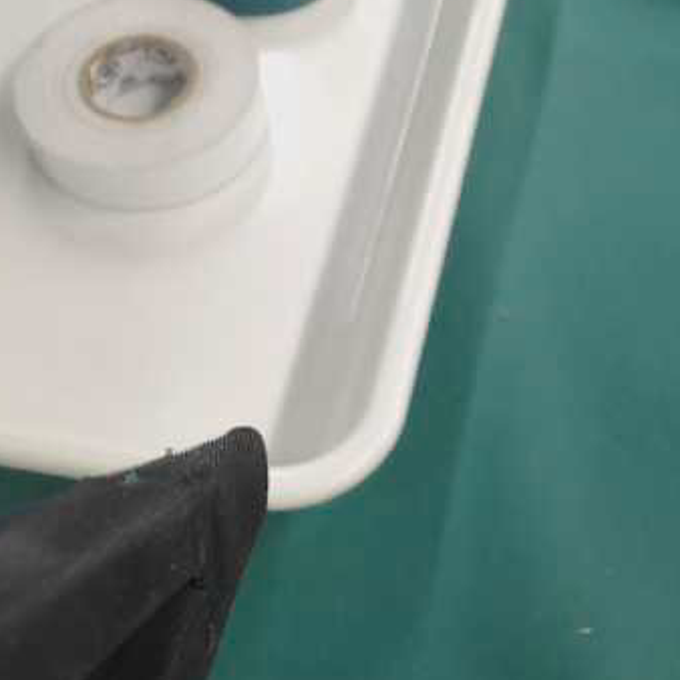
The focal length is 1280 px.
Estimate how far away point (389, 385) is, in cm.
32.6
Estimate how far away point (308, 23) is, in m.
0.443
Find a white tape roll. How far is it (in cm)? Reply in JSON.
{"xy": [137, 95], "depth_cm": 40.8}
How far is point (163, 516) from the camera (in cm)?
12.6
